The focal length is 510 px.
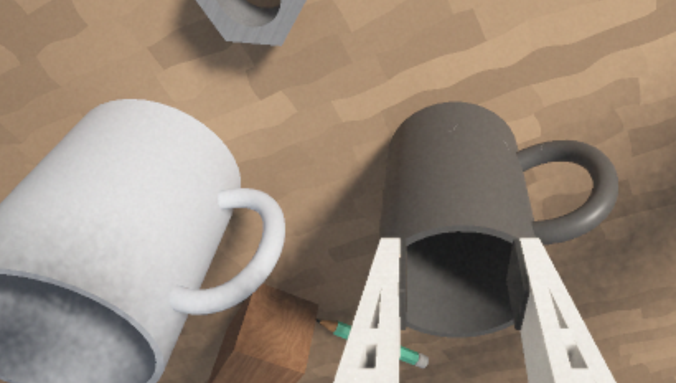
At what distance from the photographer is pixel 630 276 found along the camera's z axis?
29.4 cm

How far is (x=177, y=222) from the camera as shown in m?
0.23

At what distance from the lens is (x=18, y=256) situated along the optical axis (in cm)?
18.7

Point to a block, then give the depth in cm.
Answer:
(262, 350), 31.1 cm

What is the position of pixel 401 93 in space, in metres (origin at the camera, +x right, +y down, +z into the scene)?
(0.032, -0.046, 0.240)

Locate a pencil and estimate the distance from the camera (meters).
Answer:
[404, 350], 0.365 meters

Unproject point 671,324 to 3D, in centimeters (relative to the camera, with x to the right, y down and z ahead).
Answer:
(23.1, 9.2, 31.7)

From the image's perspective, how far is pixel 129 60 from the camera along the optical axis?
252mm

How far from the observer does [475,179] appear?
0.19 m

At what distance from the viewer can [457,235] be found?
259mm

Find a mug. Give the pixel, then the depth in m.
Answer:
[475,192], 0.186 m

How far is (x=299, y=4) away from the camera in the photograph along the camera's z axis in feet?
0.66

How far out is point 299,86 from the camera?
24.6 centimetres
